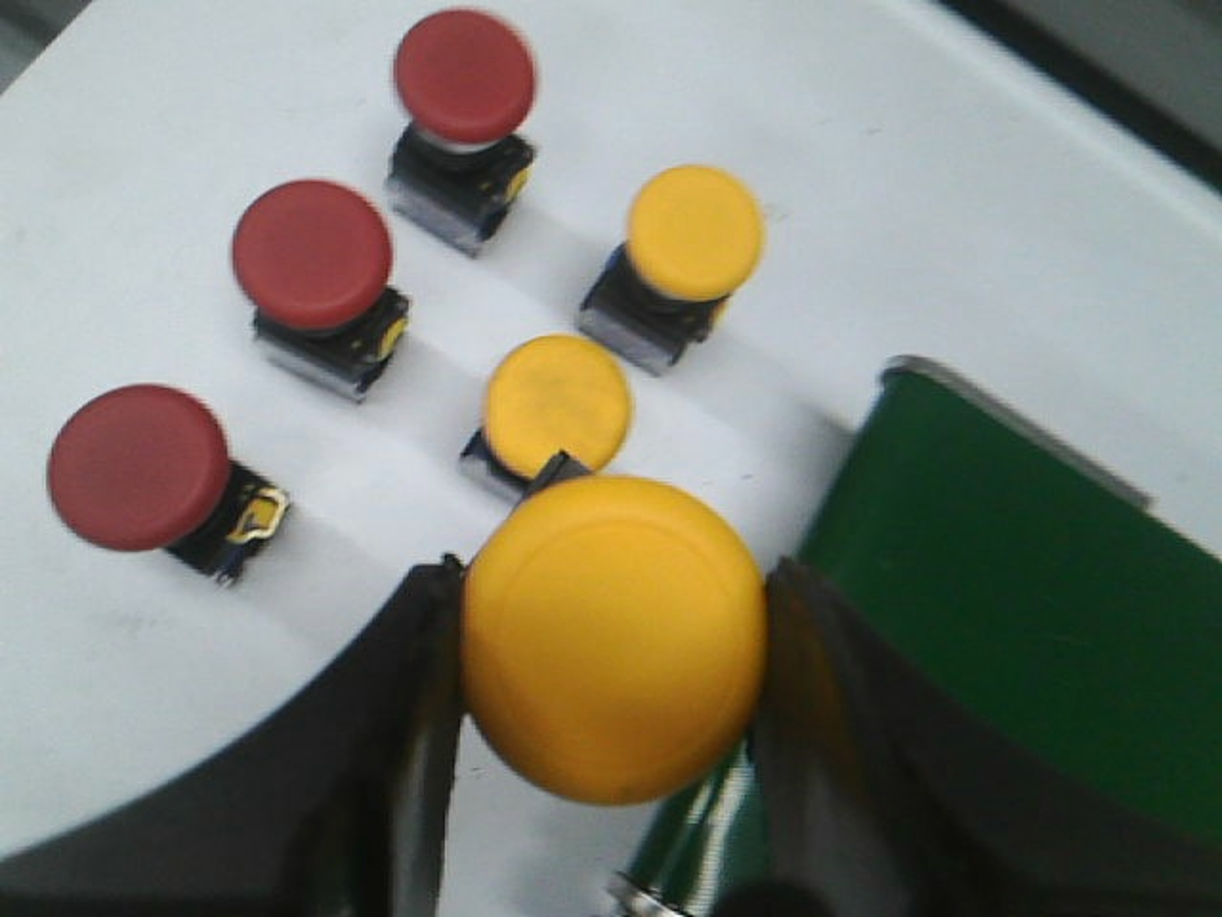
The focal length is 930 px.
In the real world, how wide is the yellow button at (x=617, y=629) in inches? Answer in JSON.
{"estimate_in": 1.5}
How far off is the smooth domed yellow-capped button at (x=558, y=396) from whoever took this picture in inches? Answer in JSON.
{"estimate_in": 9.3}
